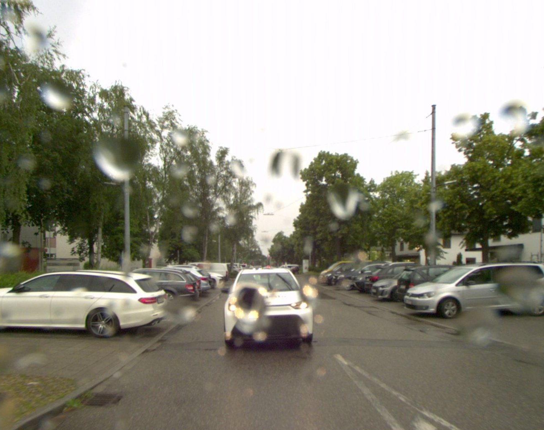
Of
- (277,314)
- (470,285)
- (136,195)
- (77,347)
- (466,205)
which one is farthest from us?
(136,195)

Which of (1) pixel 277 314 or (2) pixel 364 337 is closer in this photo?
(1) pixel 277 314

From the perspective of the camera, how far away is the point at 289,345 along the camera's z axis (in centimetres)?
735

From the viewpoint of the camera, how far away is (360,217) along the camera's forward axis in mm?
38792

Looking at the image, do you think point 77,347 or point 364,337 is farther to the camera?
point 364,337

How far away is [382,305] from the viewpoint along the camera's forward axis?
1588 centimetres

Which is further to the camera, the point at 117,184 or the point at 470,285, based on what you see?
the point at 117,184

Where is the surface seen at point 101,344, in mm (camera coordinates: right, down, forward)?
(-3719, 2813, 7798)

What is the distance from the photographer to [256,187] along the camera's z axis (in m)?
52.6

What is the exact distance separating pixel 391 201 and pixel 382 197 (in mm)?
3128

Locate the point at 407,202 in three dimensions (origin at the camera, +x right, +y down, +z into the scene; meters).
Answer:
(12.89, -0.95, 37.38)

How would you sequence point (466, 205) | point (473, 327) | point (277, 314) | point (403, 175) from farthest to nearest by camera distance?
1. point (403, 175)
2. point (466, 205)
3. point (473, 327)
4. point (277, 314)

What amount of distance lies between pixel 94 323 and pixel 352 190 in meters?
31.0

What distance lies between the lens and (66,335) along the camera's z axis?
312 inches

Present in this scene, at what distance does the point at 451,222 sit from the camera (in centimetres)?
2449

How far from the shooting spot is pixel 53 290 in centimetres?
811

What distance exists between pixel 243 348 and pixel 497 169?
2391 cm

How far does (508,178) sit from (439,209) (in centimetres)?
458

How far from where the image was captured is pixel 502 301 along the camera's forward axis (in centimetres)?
1119

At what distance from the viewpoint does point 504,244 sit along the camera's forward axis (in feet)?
127

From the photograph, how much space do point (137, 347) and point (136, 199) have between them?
18910 millimetres

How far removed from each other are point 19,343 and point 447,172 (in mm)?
25635

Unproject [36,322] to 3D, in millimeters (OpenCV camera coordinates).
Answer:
(-5232, 2356, 7940)
